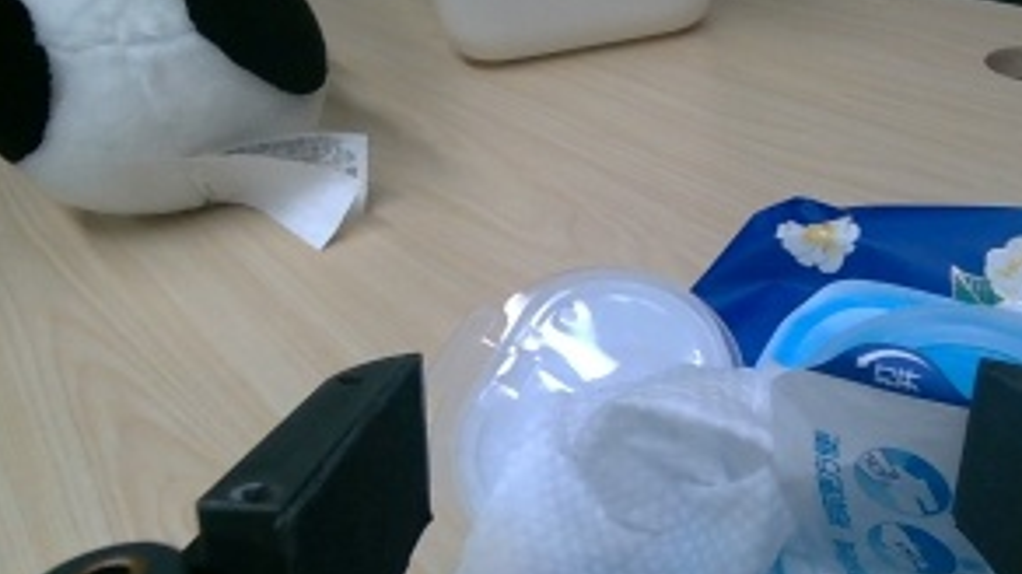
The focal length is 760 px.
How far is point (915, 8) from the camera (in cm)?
49.1
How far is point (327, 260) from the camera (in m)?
0.32
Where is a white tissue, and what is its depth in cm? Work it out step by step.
Pixel: (631, 523)
Opposite edges: (502, 465), (790, 523)
Span in the image = √((790 - 502)² + (523 - 465)²) = 294 px
True span ≈ 6.1 cm
Depth = focal length × true span / span in the image = 760 × 6.1 / 294 = 15.8 cm
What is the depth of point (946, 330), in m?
0.18
